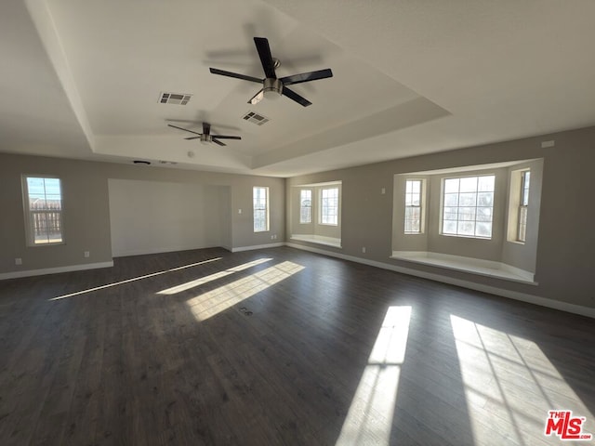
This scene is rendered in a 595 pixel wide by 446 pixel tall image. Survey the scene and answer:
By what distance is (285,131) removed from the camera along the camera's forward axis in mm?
4844

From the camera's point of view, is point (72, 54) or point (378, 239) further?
point (378, 239)

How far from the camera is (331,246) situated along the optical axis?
23.4ft

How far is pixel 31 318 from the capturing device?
3178 millimetres

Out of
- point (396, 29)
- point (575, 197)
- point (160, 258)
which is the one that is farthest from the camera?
point (160, 258)

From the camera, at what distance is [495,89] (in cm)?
220

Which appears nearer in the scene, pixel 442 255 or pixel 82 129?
pixel 82 129

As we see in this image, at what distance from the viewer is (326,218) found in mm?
8805

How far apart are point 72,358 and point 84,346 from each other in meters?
0.21

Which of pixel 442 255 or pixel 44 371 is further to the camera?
pixel 442 255

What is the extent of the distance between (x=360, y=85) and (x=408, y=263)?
151 inches

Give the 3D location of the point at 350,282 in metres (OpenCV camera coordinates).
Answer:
(1.06, 1.18, 4.65)

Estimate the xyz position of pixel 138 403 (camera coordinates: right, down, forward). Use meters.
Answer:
(-1.22, 1.39, 1.82)

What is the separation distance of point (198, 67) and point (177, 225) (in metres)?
6.18

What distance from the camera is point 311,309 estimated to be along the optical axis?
11.3 ft

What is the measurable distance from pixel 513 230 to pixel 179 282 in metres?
6.59

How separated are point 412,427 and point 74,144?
19.5 feet

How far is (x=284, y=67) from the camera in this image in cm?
279

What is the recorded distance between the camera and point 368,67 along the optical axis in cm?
266

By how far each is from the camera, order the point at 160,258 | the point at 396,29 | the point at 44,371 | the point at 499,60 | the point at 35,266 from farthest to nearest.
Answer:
1. the point at 160,258
2. the point at 35,266
3. the point at 44,371
4. the point at 499,60
5. the point at 396,29

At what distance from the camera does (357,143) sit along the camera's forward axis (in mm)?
4023

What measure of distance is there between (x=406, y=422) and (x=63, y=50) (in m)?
4.27

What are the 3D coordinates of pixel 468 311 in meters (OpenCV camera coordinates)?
(2.44, 1.27, 3.37)
